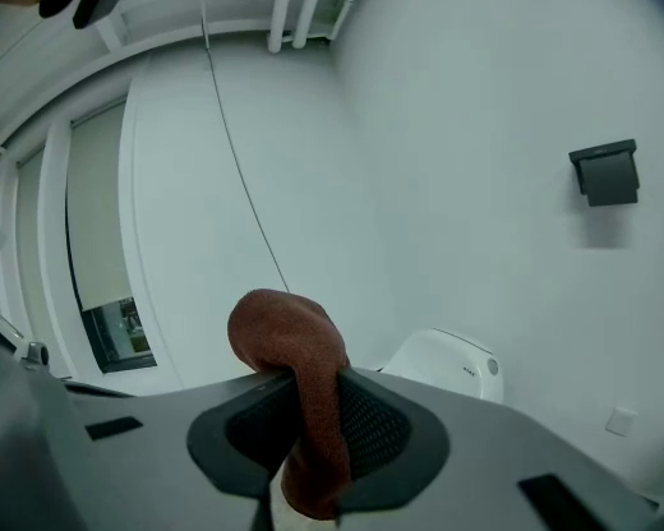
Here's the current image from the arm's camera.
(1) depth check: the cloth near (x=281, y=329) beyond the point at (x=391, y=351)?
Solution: no
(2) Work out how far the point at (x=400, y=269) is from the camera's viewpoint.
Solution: approx. 114.0 centimeters
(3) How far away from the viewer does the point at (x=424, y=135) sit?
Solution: approx. 73.3 centimeters
